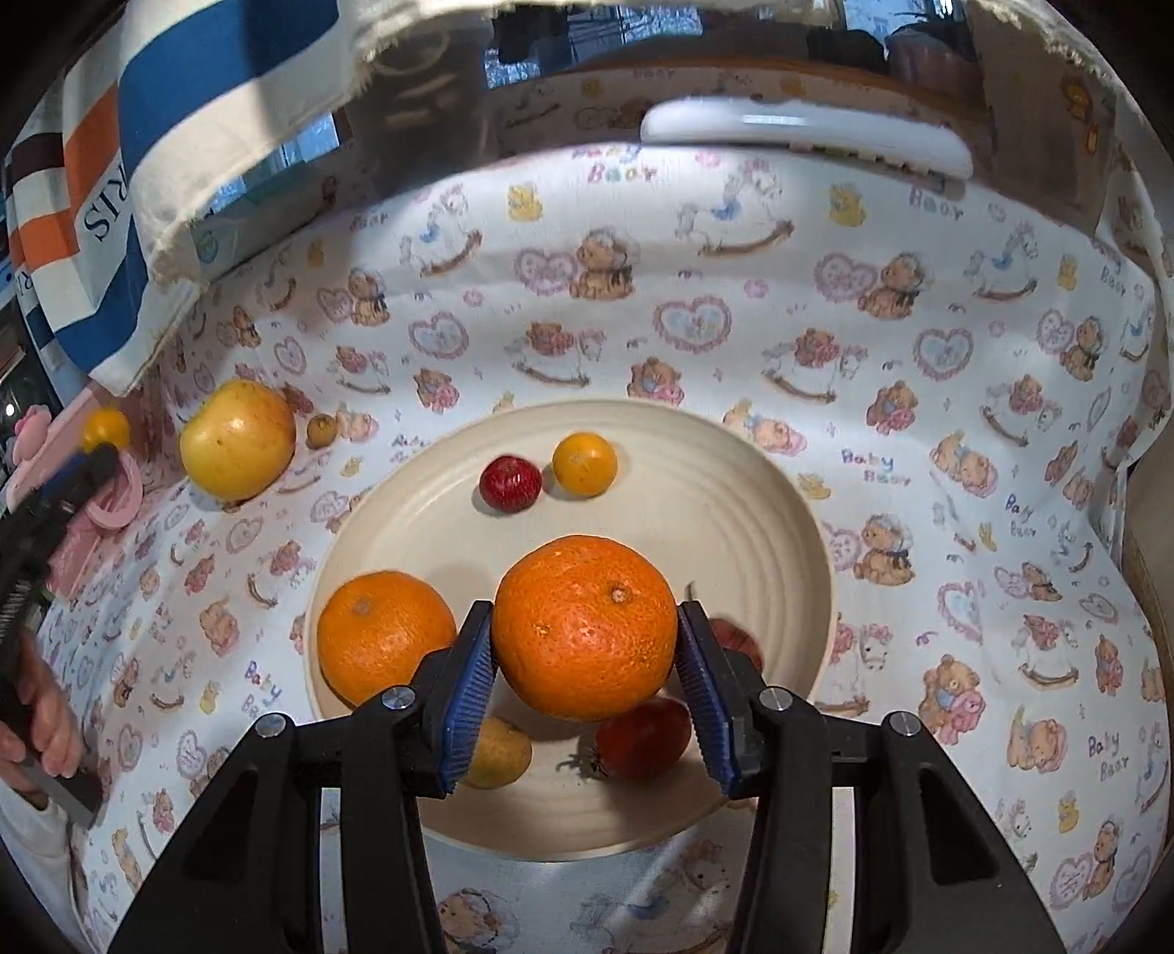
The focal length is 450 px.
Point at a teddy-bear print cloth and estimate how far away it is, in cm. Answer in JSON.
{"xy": [955, 372], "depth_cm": 16.5}
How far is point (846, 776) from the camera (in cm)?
6.0
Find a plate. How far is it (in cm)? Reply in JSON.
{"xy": [695, 498], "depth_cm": 18.9}
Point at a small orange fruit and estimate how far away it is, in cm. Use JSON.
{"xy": [381, 621], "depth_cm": 12.3}
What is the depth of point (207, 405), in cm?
21.8
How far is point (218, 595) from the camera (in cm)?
19.5
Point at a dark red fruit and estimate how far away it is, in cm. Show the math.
Pixel: (511, 481)
Edge pixels: (483, 472), (538, 496)
Size in the image = √((538 - 483)² + (496 - 472)²) = 60 px
Physical size ≈ 2.7 cm
Distance = focal length · physical size / size in the image = 450 · 2.7 / 60 = 20.2 cm
